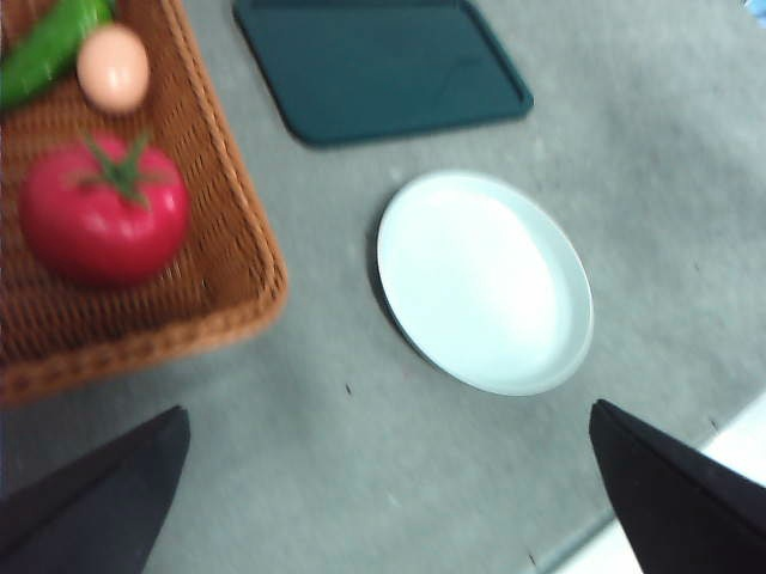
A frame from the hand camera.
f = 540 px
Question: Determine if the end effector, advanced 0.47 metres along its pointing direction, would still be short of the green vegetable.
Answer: No

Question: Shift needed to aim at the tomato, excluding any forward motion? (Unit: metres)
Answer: left: 0.142, up: 0.011

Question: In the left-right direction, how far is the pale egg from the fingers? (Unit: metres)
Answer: left: 0.176

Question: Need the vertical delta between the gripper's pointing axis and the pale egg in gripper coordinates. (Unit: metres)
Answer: up: 0.081

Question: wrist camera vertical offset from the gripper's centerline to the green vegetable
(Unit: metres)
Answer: up: 0.092

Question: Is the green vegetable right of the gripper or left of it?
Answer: left

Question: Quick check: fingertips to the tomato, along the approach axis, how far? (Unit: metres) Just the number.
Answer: 0.157

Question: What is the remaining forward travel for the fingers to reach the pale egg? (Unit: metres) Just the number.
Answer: 0.266

